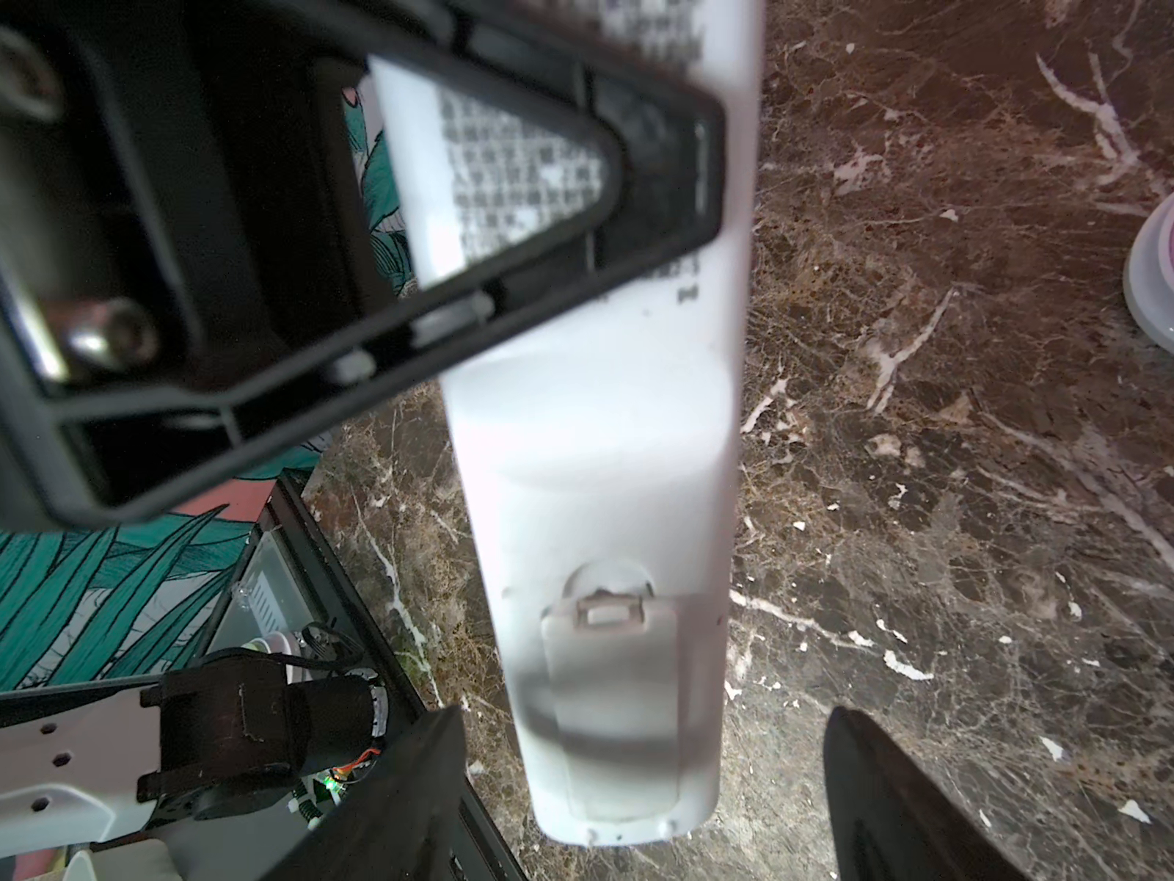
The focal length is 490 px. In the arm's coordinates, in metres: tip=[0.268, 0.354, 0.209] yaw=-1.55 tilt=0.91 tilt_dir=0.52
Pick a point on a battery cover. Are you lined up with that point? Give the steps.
Battery cover: pixel (617, 686)
Where the gripper would land, going straight down: (656, 731)
Error right in the image ≈ -0.004 m
Error up in the image ≈ 0.008 m
Image right, in the arm's axes = (cos(yaw), sin(yaw)) = (cos(-1.55), sin(-1.55)) = (0.021, -1.000)
Image up, in the arm's axes = (-sin(yaw), cos(yaw)) = (1.000, 0.021)
Move = error right × image right + error up × image up = -0.004 × (0.021, -1.000) + 0.008 × (1.000, 0.021) = (0.008, 0.004) m
New position = tip + move = (0.268, 0.354) + (0.008, 0.004) = (0.276, 0.358) m
Distance to move = √(0.008² + 0.004²) = 0.009 m
Lined up (within 0.02 m)? 0.009 < 0.02, so yes
